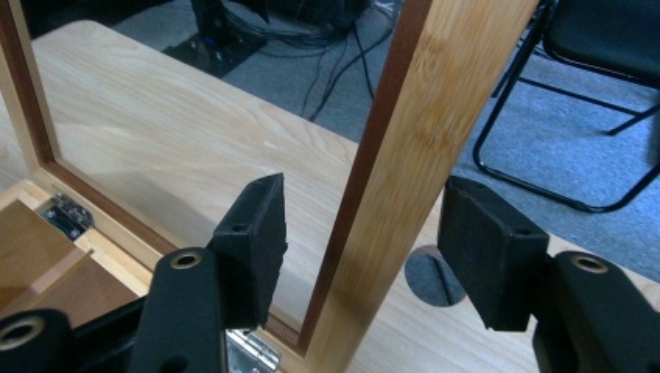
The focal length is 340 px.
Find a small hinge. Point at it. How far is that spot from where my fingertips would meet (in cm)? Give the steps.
Where the fingertips would meet: pixel (356, 205), depth ≈ 11.2 cm
Small hinge: pixel (64, 213), depth ≈ 20.1 cm
Ahead = object depth − fingertip depth = 20.1 − 11.2 = 8.9 cm
Right of the fingertips ≈ -16.8 cm
Down from the fingertips ≈ 1.0 cm
Distance = √(ahead² + right² + down²) = √(8.9² + (-16.8)² + 1.0²) = 19.0 cm
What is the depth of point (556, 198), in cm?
103.1
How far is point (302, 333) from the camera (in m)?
0.13
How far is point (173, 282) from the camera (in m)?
0.06
